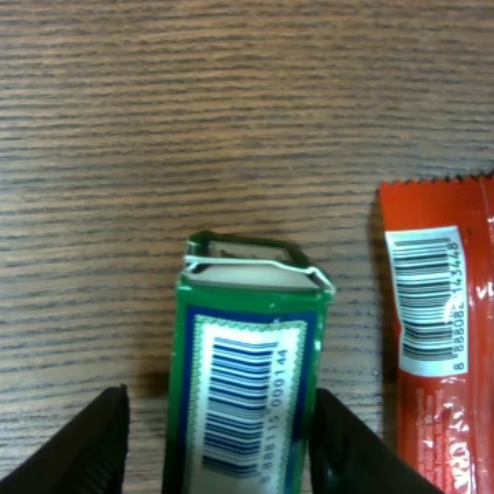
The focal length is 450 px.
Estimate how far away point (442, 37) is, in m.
0.094
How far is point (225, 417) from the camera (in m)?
0.076
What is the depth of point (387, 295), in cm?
10.5
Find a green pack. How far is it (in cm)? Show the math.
Position in the image: (254, 292)
Opposite edges: (172, 361), (316, 373)
Apparent size = sqrt((316 - 172)^2 + (373 - 361)^2) = 144 px
Real size: about 2.5 cm
Distance = focal length * real size / apparent size = 450 * 2.5 / 144 = 7.8 cm
